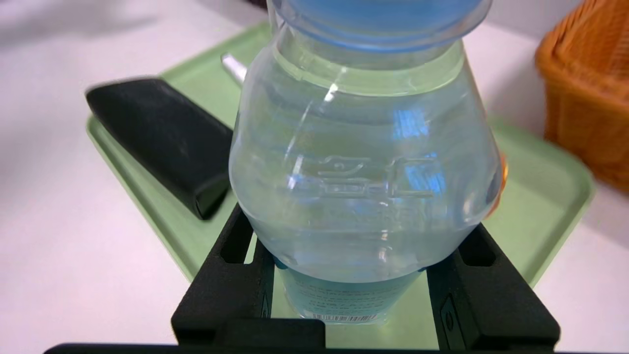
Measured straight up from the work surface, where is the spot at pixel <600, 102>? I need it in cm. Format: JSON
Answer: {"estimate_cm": 8.4}
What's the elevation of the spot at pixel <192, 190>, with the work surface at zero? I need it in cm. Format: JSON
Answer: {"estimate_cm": 4.0}
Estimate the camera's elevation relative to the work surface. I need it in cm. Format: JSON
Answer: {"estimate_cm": 21.3}
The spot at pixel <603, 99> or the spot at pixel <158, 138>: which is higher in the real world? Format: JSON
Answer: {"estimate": "spot at pixel <603, 99>"}
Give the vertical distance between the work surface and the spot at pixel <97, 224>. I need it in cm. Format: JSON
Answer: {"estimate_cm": 0.0}
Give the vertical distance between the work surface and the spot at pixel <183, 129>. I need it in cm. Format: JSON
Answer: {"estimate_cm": 3.9}
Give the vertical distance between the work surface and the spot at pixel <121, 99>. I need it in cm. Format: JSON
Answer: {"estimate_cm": 4.1}
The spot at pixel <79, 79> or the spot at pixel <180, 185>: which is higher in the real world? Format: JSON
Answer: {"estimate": "spot at pixel <180, 185>"}
